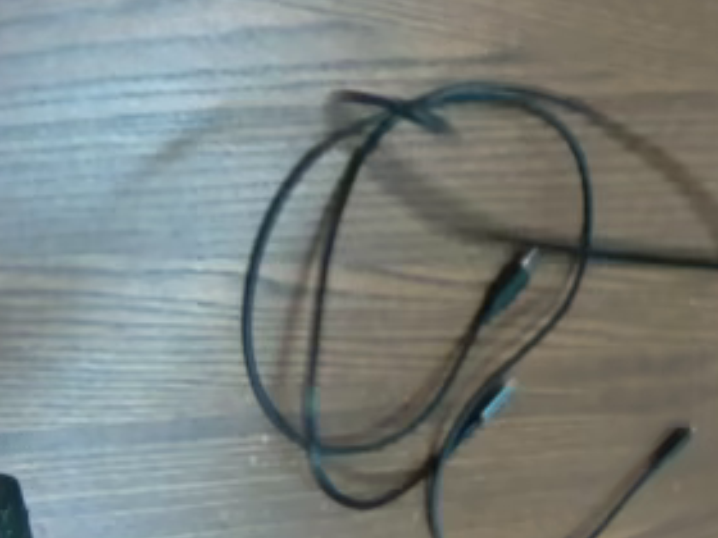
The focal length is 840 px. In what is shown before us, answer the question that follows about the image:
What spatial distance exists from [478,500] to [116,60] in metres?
0.293

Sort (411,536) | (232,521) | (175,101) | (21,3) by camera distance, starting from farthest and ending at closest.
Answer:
(411,536), (232,521), (175,101), (21,3)

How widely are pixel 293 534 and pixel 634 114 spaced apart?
1.018 feet

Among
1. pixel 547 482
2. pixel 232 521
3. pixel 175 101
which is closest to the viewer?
pixel 175 101

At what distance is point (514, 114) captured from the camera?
455mm

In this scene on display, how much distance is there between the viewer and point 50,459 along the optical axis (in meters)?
0.367

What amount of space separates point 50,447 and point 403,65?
0.242m

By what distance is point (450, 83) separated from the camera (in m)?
0.437

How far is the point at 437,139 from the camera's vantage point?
436mm

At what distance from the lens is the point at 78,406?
37.1cm

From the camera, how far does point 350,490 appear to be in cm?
42.9

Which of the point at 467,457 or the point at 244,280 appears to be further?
the point at 467,457

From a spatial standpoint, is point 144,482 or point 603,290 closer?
point 144,482

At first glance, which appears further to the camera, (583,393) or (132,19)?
(583,393)

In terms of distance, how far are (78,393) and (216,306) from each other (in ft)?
0.224

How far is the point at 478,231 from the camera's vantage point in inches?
17.75

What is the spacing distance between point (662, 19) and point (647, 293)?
0.172m

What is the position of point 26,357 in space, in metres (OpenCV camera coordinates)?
(-0.135, 0.036, 0.361)

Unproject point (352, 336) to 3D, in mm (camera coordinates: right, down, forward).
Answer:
(-2, 34, 423)

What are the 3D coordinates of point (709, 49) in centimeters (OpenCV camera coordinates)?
(22.9, -14.3, 51.8)

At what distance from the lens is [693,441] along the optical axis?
0.535 meters

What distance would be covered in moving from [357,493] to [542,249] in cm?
16.8

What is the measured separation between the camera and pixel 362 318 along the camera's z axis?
0.425 metres
